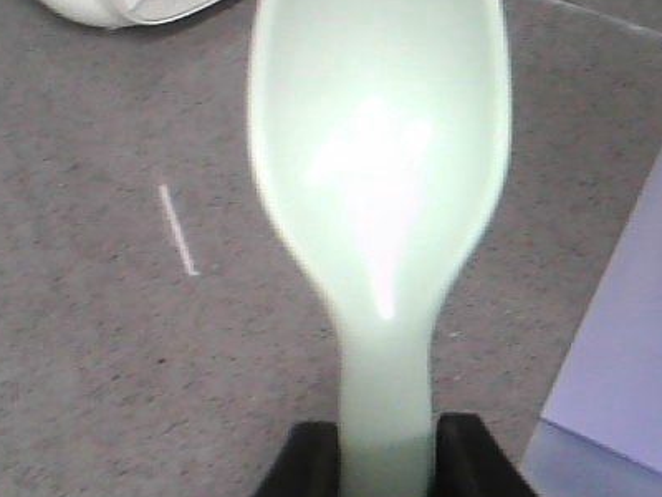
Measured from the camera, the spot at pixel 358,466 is 4.6 inches away.
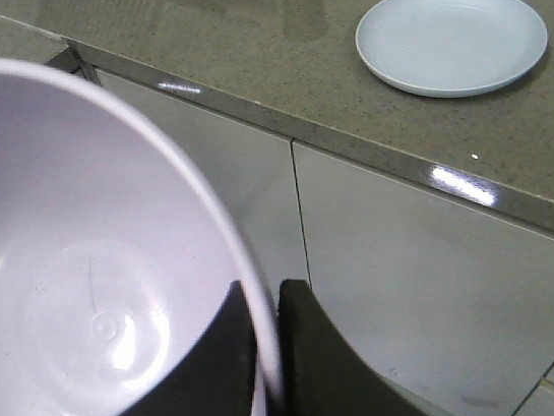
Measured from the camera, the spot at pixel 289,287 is 4.4 inches away.
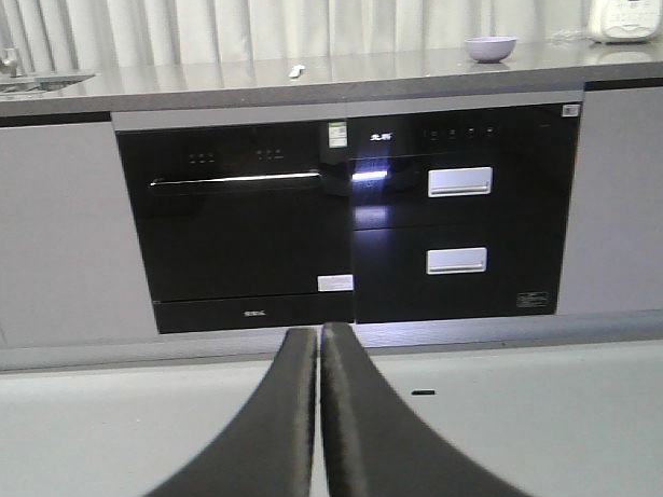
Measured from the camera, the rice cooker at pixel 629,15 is 62.0 inches away.
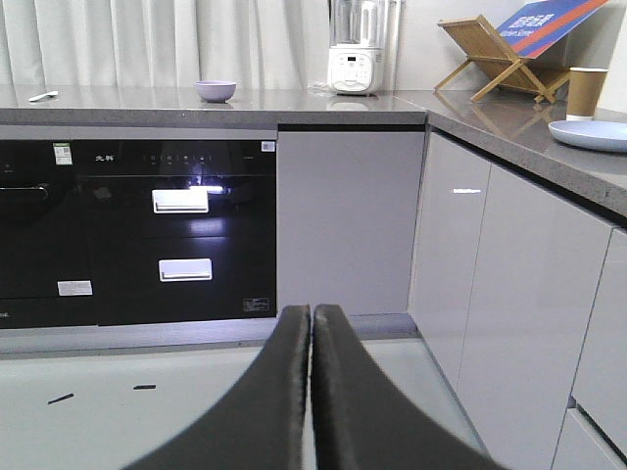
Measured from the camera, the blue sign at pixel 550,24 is 62.8 inches away.
